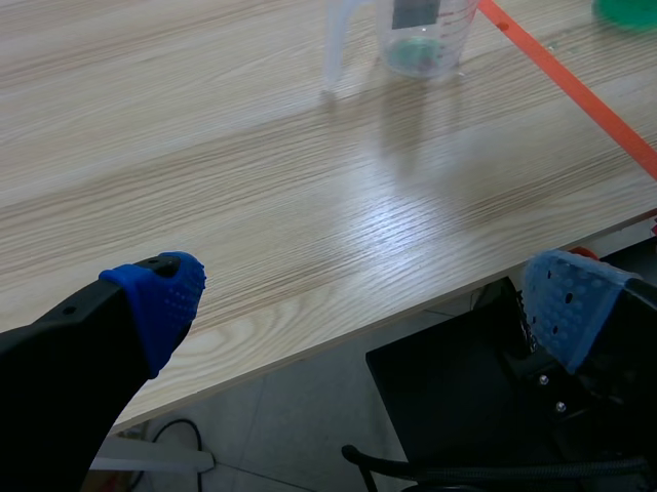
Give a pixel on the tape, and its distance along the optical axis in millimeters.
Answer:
(575, 92), 336 millimeters

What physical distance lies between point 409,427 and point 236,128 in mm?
352

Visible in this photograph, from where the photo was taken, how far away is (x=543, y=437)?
405mm

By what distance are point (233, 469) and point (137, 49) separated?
76.9 centimetres

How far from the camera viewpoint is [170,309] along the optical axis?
0.096 metres

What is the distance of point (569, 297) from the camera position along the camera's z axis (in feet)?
0.297

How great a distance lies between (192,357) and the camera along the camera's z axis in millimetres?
253

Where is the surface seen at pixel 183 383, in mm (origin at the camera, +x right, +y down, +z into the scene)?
(-91, 80, 246)

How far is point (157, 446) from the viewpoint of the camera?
697 millimetres

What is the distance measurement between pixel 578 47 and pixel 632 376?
39.2 centimetres

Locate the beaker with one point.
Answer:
(423, 39)

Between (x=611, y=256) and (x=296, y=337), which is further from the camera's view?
(x=611, y=256)

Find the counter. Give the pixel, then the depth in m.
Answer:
(258, 185), 0.313 m

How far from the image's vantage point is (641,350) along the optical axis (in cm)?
7.6

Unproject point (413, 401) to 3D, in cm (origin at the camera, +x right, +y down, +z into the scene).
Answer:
(9.0, 16.4, 44.6)

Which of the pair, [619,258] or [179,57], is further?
[619,258]

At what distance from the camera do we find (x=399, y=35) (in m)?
0.324

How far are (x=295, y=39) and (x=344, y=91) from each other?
9.2cm

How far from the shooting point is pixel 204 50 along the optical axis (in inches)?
15.67

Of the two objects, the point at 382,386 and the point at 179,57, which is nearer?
the point at 179,57
